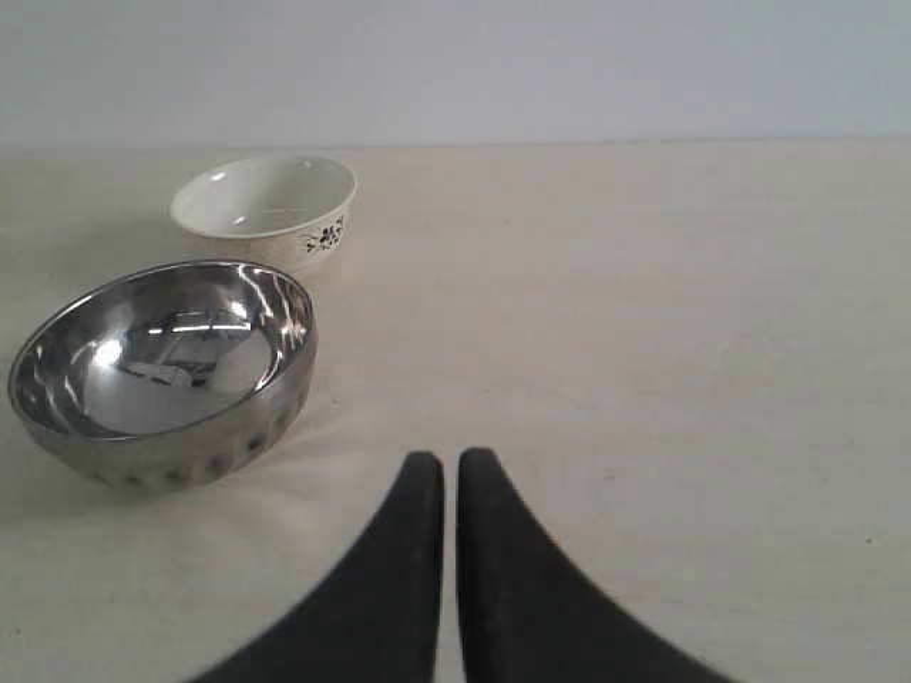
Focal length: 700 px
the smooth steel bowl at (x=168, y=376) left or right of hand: Left
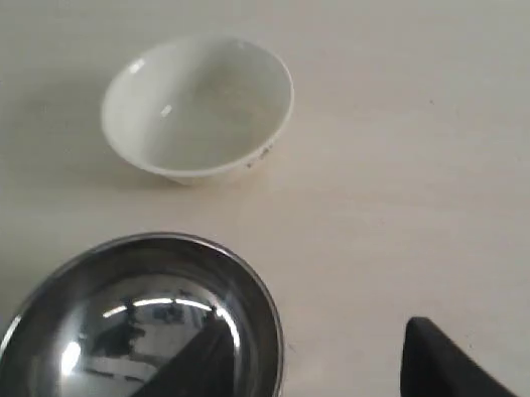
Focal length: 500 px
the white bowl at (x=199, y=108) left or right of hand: Left
